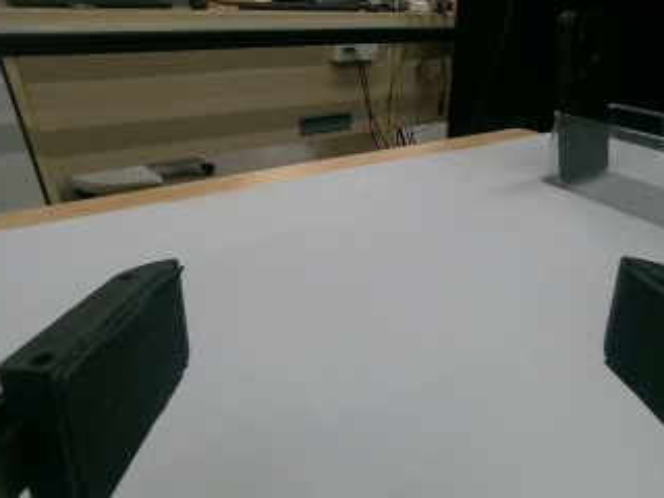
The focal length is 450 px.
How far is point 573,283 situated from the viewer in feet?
0.996

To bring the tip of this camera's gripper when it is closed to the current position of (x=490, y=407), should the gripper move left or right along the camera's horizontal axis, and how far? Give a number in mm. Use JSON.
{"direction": "right", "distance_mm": 62}

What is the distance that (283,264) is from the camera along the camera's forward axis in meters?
0.326

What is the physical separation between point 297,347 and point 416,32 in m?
1.285

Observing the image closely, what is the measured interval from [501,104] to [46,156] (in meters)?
1.383

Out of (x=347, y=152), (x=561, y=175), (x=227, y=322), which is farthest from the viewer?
(x=347, y=152)

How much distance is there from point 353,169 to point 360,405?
0.334 meters

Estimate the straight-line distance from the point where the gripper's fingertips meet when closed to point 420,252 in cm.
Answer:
23.6

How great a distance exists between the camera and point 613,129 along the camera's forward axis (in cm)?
39.8

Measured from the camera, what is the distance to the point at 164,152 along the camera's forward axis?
143.1 cm

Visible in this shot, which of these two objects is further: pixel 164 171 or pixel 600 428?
pixel 164 171

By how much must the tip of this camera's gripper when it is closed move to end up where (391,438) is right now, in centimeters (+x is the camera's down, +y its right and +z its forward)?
(7.6, 1.2, 8.3)

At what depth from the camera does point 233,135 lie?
151.1 cm

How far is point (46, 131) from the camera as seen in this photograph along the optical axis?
1.254 metres

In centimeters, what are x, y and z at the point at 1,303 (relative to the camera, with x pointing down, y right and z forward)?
(3.4, -20.5, 28.4)

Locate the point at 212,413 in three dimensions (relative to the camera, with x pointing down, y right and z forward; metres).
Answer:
(0.076, -0.055, 0.209)

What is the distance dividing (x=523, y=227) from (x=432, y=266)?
4.44 inches

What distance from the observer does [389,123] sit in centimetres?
177.8

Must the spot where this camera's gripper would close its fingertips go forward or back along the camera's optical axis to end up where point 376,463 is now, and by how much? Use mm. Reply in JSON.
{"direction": "forward", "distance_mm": 73}

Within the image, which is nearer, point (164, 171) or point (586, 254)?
point (586, 254)

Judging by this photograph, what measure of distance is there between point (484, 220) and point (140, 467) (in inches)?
12.50

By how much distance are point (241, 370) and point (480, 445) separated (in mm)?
121

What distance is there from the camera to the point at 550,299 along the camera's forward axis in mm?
288

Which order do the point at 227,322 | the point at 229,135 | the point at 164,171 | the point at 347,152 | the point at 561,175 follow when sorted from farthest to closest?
the point at 164,171 > the point at 347,152 > the point at 229,135 > the point at 561,175 > the point at 227,322

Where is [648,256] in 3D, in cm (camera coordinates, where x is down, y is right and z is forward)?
(0.6, 24.4, 33.7)

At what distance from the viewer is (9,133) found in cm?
119.4

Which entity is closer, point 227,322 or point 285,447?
point 285,447
